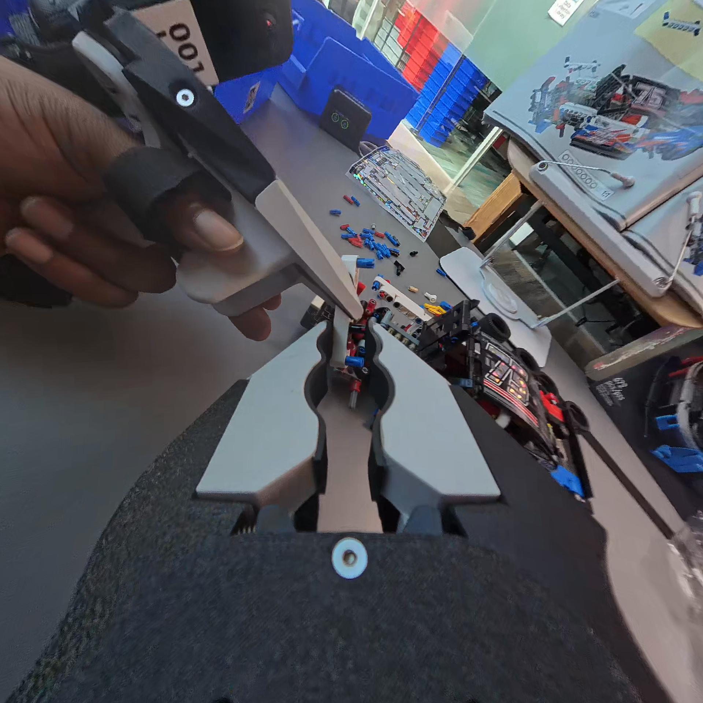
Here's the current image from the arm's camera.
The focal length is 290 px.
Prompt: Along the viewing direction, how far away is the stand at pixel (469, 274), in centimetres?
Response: 49.1cm

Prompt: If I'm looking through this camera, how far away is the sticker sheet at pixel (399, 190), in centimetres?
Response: 49.6cm

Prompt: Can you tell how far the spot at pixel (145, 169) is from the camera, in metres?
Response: 0.101m

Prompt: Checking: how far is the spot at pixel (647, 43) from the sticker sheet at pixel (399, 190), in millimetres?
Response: 310mm

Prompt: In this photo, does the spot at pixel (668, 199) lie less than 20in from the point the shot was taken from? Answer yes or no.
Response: Yes

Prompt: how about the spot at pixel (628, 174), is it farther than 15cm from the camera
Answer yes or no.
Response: Yes

